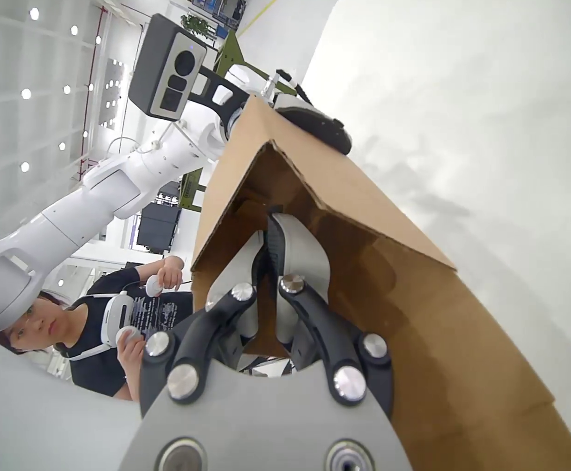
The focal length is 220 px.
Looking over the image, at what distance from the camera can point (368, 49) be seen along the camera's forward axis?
35.2 cm

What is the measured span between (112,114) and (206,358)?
6.504 m

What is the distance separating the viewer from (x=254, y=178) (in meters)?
0.160

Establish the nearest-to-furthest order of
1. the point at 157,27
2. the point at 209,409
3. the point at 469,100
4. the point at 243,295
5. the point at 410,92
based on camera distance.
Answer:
the point at 209,409 < the point at 243,295 < the point at 157,27 < the point at 469,100 < the point at 410,92

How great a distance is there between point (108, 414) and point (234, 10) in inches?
204.37

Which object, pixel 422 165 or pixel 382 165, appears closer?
pixel 422 165

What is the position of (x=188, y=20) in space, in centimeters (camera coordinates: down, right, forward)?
(-382.6, -173.3, 349.5)

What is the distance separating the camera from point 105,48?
13.014ft

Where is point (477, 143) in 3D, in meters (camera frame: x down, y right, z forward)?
(-0.090, 0.189, 0.207)

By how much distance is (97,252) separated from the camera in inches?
147.12

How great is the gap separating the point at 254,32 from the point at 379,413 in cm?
409.7

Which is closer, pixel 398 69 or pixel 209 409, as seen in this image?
pixel 209 409

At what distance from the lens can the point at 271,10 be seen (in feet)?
7.973

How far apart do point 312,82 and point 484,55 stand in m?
0.359

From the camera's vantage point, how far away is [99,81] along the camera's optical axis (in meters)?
4.191

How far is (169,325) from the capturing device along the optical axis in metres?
0.724

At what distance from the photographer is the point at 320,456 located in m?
0.048

